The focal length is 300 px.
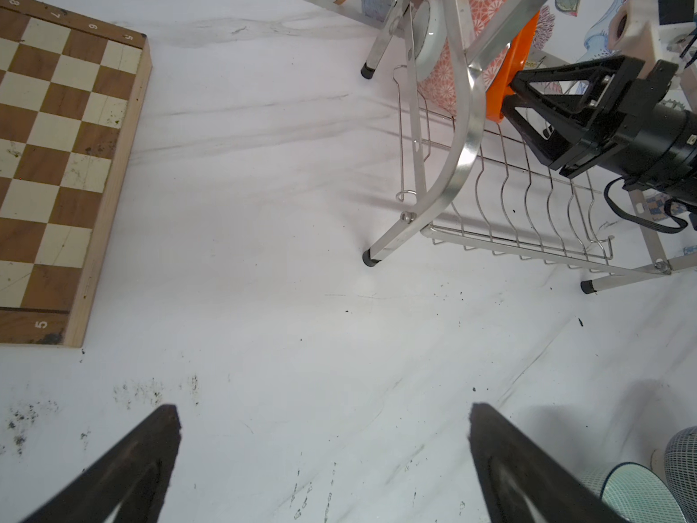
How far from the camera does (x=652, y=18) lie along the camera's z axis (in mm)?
268

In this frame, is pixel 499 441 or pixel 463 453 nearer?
pixel 499 441

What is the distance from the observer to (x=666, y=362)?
1.420ft

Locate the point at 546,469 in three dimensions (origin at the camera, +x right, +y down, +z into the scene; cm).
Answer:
(4.5, 4.5, 7.4)

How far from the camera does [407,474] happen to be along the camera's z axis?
0.257 meters

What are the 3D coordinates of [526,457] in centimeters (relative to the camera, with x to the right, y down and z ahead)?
(4.3, 4.4, 7.8)

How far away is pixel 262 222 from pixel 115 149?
0.392 ft

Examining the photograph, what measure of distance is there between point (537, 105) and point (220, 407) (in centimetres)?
35.1

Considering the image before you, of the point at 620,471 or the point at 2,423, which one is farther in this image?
the point at 620,471

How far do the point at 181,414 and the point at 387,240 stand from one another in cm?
19.8

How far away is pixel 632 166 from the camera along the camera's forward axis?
261mm

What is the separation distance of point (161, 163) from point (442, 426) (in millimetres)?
328

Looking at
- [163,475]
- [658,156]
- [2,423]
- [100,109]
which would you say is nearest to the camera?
[163,475]

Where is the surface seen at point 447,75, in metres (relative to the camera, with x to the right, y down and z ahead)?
(0.086, -0.154, 0.269)

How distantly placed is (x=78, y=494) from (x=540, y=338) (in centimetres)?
40.5

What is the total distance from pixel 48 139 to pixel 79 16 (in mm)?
110

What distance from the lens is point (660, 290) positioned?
475 millimetres

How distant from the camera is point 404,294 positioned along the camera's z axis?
304 millimetres

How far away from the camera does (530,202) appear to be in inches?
16.52

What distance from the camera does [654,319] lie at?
1.477ft

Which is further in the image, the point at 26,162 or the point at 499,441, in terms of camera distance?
the point at 26,162

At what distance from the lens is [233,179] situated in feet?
0.869

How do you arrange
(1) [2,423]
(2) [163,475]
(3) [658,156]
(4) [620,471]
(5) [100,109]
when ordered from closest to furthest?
(2) [163,475], (1) [2,423], (5) [100,109], (3) [658,156], (4) [620,471]
